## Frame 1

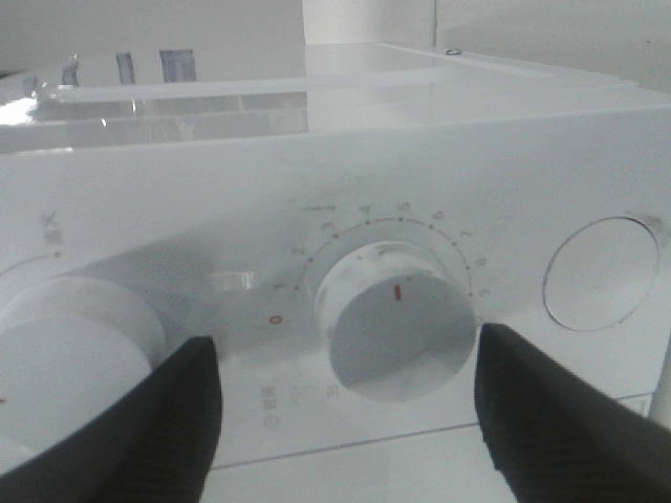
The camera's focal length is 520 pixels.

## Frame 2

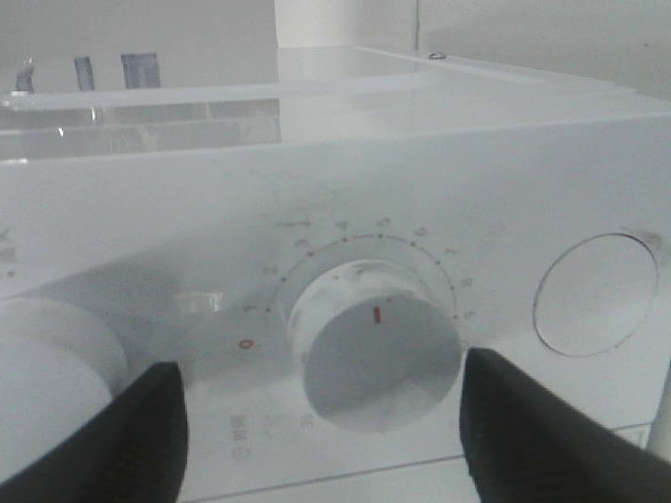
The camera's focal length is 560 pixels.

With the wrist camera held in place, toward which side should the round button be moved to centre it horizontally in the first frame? Left
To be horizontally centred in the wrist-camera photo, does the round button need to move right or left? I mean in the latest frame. Left
